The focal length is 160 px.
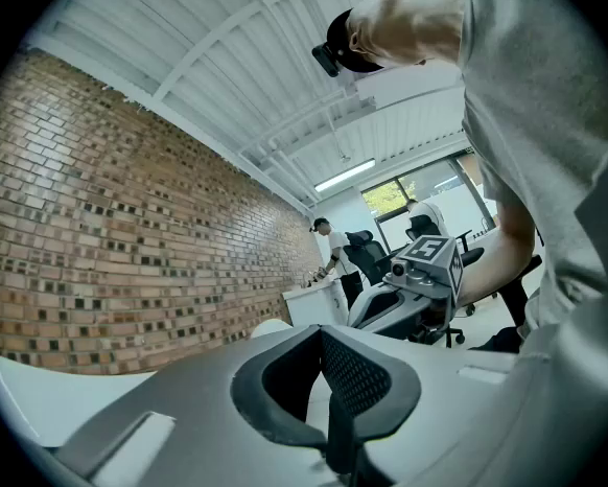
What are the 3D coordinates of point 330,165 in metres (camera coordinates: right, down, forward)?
(0.515, -1.538, 2.882)

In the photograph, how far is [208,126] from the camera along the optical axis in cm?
149.6

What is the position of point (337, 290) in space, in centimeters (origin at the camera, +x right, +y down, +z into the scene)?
(43.9, 61.0, 198.3)

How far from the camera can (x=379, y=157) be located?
2989 mm

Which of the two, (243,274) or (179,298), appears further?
(243,274)

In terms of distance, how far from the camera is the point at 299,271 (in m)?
2.348

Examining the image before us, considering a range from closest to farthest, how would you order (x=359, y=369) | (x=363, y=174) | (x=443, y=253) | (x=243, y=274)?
(x=359, y=369), (x=443, y=253), (x=243, y=274), (x=363, y=174)

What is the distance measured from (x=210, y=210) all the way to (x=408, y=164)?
4.064 metres

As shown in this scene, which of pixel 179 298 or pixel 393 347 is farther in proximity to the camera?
pixel 179 298

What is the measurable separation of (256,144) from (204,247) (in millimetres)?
1518

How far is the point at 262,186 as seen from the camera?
7.561 feet

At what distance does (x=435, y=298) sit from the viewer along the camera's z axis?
144 millimetres

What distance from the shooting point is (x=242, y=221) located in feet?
5.333

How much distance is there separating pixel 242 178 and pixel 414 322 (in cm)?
218.5

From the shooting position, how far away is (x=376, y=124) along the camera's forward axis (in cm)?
213.4

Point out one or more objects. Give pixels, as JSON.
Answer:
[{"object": "person", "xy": [335, 255]}]

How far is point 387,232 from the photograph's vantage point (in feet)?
10.739

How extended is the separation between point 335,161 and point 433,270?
3144mm
